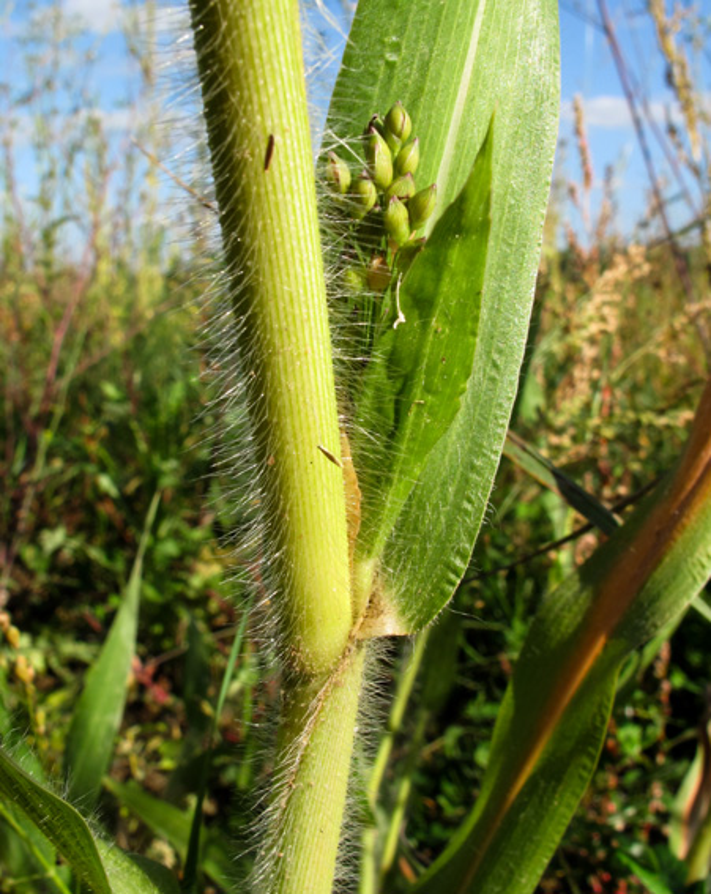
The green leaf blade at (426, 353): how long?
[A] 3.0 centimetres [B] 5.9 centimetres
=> [B]
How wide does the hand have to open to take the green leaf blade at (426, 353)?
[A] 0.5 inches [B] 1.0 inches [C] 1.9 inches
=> [A]
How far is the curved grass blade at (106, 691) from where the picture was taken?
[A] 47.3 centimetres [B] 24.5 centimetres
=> [B]
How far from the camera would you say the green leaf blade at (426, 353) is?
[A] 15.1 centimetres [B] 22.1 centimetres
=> [A]
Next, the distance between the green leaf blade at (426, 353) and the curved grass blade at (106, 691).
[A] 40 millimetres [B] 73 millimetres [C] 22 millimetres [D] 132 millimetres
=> [D]
